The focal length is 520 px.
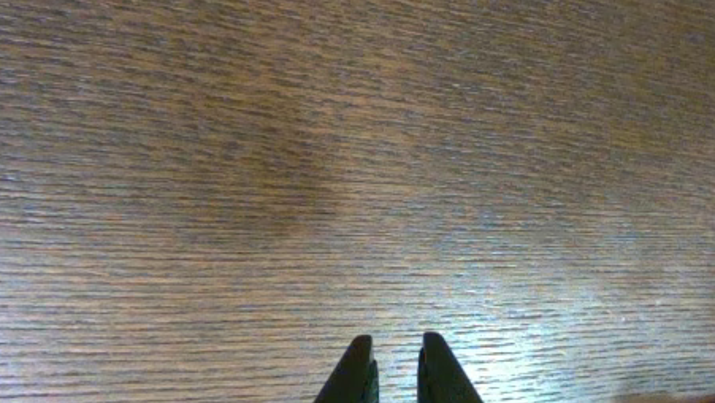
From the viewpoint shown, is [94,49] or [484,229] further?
[484,229]

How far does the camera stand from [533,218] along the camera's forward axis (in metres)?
0.12

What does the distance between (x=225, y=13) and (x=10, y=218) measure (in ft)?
0.19

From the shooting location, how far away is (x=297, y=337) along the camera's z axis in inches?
4.85

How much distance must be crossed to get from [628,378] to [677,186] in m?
0.06

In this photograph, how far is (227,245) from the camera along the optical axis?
0.373 feet

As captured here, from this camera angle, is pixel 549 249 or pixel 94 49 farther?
pixel 549 249

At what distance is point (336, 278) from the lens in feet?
0.40

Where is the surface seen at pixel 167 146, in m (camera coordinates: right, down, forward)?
(-0.038, -0.011, 0.106)

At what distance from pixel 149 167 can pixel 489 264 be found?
8.0 cm

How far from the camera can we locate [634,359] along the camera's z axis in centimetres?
14.4

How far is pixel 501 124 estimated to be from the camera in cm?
11.6

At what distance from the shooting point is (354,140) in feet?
0.37

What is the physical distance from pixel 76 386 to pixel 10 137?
5.4 cm

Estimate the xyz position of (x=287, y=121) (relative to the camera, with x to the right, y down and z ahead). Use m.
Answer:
(-0.014, -0.017, 0.108)

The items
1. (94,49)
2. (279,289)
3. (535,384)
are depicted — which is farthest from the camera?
(535,384)

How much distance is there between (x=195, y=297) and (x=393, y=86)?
0.206ft

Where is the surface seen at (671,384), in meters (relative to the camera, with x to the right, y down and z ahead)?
(0.095, 0.056, 0.150)

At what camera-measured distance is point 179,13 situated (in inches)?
3.91

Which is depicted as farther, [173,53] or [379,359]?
[379,359]

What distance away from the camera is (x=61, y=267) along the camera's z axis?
0.11 meters

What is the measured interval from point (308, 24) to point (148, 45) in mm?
31

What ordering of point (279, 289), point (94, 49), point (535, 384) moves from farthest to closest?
point (535, 384)
point (279, 289)
point (94, 49)
